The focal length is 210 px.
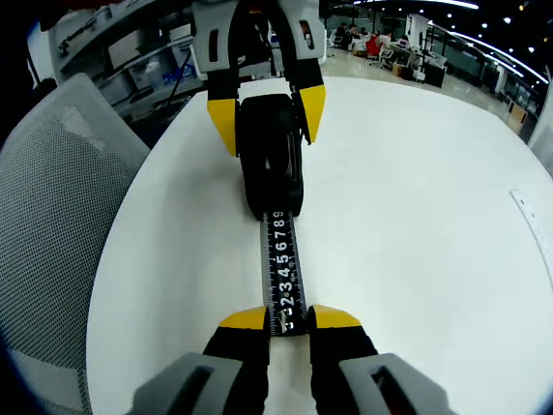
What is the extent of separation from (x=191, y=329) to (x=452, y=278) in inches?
8.31

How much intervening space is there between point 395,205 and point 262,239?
0.419 feet

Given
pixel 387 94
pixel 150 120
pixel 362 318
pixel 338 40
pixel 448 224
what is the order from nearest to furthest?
pixel 362 318, pixel 448 224, pixel 387 94, pixel 150 120, pixel 338 40

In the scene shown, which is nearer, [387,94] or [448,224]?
[448,224]

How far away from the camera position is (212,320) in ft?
0.403

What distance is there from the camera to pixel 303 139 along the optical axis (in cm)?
24.6

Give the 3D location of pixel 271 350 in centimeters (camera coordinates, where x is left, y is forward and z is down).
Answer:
(0.5, 10.7, 9.1)

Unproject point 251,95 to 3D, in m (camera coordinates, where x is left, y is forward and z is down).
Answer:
(0.055, 0.383, -0.236)

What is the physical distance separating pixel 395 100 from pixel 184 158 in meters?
0.430

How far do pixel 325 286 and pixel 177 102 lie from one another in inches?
65.44

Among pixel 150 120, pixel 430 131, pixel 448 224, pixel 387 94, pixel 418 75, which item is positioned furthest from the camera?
pixel 418 75

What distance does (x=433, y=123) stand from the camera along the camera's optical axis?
0.283 m

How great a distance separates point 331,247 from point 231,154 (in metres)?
0.106

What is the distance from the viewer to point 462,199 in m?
0.165

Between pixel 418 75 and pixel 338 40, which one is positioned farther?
pixel 338 40

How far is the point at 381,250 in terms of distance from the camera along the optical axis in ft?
0.473

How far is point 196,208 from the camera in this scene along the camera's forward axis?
0.624 feet

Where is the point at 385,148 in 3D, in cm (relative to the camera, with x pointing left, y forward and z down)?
(-13.8, 22.8, -7.7)

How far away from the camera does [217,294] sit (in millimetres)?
135

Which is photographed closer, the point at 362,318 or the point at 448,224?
the point at 362,318

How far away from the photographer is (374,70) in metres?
3.160

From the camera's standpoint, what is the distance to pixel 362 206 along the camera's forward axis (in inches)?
6.82

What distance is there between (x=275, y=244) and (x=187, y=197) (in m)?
0.117
